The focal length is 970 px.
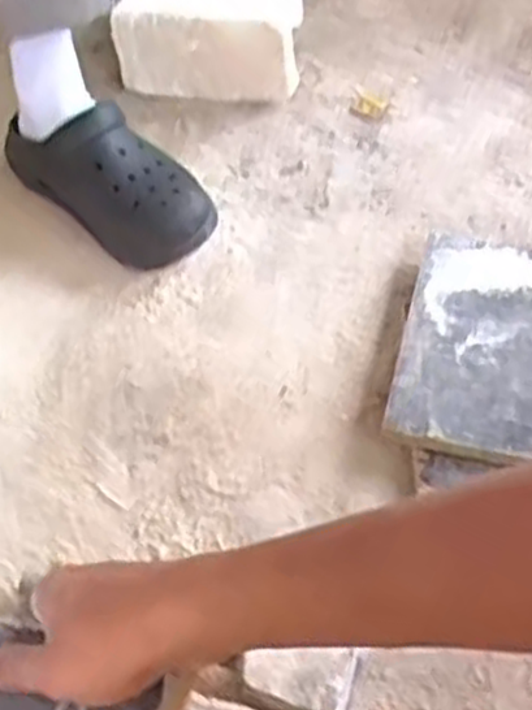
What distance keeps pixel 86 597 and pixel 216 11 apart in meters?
0.784

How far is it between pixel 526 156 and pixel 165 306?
0.429 metres

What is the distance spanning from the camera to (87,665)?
415 millimetres

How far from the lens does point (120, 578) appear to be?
1.367ft

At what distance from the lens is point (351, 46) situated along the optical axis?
1145 mm

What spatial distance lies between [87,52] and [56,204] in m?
0.272

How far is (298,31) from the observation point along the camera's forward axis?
114.6cm

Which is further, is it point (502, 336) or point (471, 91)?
point (471, 91)

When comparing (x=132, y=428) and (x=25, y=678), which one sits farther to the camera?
(x=132, y=428)

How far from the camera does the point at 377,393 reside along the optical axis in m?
0.841

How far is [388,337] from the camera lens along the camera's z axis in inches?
35.43

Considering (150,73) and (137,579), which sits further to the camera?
(150,73)

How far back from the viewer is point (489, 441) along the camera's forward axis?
77.9cm

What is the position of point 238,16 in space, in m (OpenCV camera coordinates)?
(-0.028, -0.360, 1.073)

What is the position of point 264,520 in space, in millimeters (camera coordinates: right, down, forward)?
(-1, 134, 775)

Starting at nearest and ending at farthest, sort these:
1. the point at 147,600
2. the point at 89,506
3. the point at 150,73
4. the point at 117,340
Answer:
the point at 147,600, the point at 89,506, the point at 117,340, the point at 150,73

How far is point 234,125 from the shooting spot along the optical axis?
1.074 metres

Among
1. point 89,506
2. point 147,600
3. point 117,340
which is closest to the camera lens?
point 147,600

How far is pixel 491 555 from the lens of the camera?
336mm

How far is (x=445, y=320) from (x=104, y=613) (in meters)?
0.524

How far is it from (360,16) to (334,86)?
0.442ft

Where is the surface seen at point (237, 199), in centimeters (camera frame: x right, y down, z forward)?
(-2.8, -15.6, 100.1)

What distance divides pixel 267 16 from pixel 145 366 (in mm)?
449
